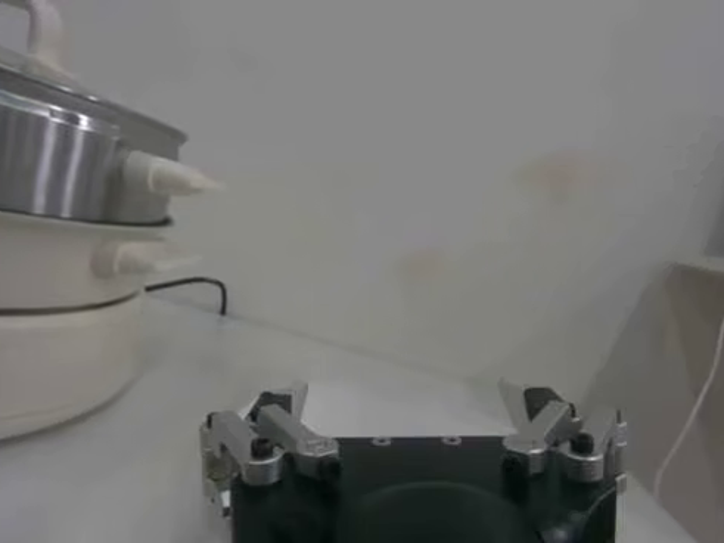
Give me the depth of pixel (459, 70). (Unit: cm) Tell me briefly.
Along the camera's viewing axis, pixel (459, 70) is 68.7 cm out.
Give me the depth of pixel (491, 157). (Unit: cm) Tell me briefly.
Along the camera's viewing axis, pixel (491, 157) is 69.2 cm out.
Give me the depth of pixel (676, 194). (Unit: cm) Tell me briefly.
Along the camera's viewing axis, pixel (676, 194) is 69.3 cm out.
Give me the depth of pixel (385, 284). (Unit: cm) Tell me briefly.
Along the camera's viewing axis, pixel (385, 284) is 70.5 cm out.
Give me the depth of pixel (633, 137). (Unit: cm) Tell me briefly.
Along the camera's viewing axis, pixel (633, 137) is 68.8 cm out.
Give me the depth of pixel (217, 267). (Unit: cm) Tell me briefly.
Along the camera's viewing axis, pixel (217, 267) is 71.1 cm out.
